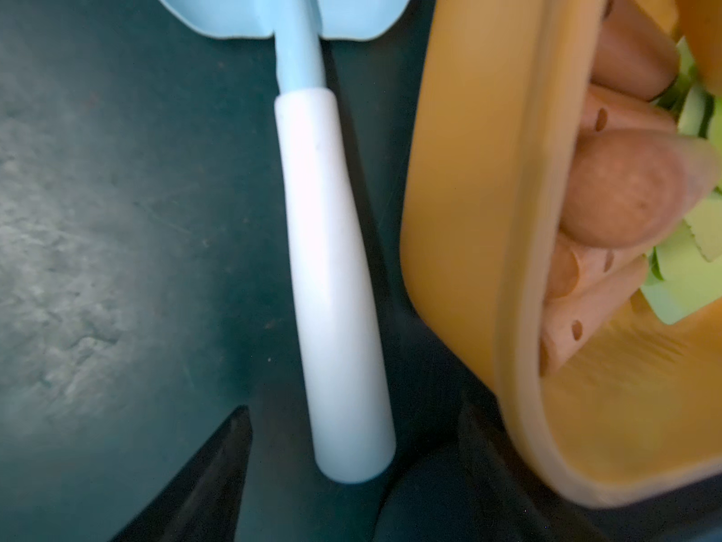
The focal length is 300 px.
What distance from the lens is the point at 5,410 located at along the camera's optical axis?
0.083m

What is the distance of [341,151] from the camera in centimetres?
8.8

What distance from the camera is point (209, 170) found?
0.286ft

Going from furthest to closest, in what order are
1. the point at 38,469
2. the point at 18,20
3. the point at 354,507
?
the point at 354,507 > the point at 38,469 > the point at 18,20

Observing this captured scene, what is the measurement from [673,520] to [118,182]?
191mm

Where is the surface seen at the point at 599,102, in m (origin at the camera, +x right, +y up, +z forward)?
(0.069, 0.046, 0.089)

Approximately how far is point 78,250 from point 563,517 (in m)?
0.130

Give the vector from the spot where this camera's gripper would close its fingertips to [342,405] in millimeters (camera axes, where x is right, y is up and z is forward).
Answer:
(-7, 11, -8)

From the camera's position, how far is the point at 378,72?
0.097 metres

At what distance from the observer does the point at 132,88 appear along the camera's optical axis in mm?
77

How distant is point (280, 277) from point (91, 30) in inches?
3.05

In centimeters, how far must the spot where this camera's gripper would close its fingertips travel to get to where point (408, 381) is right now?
3.9

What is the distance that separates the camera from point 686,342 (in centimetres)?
14.9

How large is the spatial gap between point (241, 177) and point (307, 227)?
1.10 inches

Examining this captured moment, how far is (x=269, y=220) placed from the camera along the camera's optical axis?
0.316 feet

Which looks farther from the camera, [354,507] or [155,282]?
[354,507]

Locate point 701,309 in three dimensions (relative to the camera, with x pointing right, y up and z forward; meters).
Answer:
(0.167, -0.017, 0.157)

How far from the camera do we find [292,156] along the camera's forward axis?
8.2cm

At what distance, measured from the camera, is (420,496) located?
0.419ft

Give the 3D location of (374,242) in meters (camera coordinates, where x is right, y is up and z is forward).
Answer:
(0.005, 0.010, 0.111)

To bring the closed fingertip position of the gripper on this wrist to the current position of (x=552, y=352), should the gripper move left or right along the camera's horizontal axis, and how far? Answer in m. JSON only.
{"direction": "right", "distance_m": 0.059}

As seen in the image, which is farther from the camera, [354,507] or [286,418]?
[354,507]

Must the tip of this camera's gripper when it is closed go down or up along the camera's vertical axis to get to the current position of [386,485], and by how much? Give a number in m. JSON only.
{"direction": "down", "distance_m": 0.042}

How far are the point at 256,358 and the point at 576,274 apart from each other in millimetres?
101

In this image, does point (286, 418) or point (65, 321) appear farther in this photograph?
point (286, 418)

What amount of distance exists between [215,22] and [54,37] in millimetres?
38

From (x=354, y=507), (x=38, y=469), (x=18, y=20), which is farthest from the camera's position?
(x=354, y=507)
